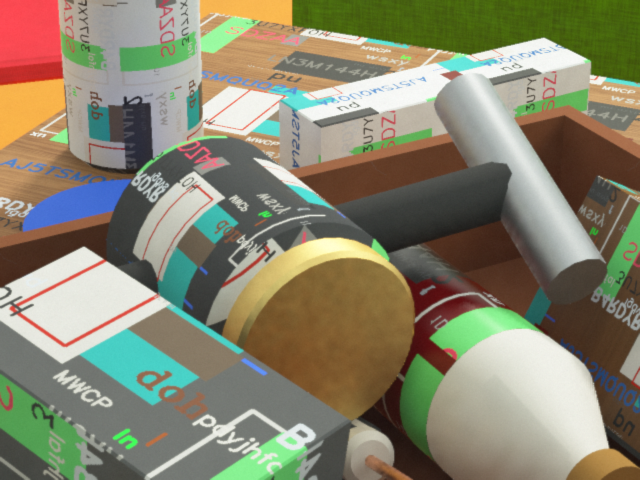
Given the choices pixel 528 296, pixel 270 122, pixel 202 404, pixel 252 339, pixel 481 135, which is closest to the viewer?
pixel 202 404

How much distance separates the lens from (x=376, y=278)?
0.668m

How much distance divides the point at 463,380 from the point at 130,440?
18.2cm

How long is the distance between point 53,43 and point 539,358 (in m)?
1.507

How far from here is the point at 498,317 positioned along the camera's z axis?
2.314 ft

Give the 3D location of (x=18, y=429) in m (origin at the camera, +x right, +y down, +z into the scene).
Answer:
(-0.094, 0.059, 0.561)

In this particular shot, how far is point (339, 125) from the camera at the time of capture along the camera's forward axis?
37.48 inches

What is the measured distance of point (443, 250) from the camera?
2.844 feet

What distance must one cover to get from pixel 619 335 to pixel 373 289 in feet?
0.383

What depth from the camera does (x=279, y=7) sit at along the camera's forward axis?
3.574 metres

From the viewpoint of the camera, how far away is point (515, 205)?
72.9 cm

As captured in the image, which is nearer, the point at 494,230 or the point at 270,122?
the point at 494,230

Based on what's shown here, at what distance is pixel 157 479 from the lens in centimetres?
52.4

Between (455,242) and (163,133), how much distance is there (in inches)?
7.62

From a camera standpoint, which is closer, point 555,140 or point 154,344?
point 154,344

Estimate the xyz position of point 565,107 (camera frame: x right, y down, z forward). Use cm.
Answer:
(11.9, -6.4, 87.9)

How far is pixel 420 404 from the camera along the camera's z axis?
697mm

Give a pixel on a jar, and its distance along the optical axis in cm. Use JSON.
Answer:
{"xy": [268, 268], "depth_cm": 65.5}
